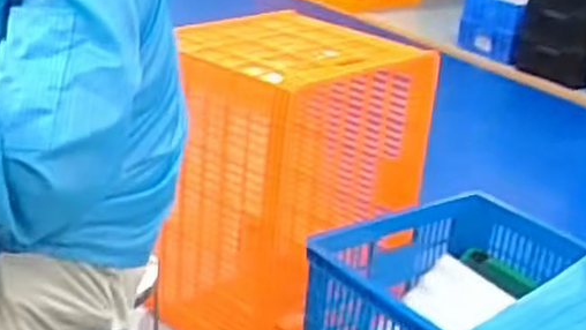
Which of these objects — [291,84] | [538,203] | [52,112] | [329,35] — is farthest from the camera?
[538,203]

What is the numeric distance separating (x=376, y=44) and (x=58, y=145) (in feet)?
3.234

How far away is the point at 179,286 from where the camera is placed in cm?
184.8

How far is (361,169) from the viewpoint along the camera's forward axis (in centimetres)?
194.6

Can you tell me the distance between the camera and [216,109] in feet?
5.222

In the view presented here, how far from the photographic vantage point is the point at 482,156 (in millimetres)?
2806

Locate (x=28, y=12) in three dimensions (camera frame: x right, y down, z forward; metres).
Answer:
(-0.248, -0.143, 0.821)

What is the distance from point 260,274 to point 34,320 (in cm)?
71.6

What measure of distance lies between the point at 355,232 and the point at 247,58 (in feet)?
1.219

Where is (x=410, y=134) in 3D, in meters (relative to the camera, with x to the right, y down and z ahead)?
(0.242, -0.063, 1.798)

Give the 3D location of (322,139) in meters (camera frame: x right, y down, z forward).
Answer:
(0.064, -0.056, 1.895)

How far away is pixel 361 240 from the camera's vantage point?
152.6 centimetres

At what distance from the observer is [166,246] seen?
1769mm

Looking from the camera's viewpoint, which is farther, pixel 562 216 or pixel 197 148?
pixel 562 216

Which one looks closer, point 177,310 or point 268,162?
point 268,162

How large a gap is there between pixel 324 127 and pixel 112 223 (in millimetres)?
873

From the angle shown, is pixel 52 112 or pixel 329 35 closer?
pixel 52 112

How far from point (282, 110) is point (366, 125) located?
0.412m

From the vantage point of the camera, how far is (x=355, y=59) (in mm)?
1637

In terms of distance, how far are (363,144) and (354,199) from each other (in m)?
0.146

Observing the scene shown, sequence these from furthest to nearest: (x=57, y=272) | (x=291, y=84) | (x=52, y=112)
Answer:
1. (x=291, y=84)
2. (x=57, y=272)
3. (x=52, y=112)

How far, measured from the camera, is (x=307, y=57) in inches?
64.69

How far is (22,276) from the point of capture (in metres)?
0.980
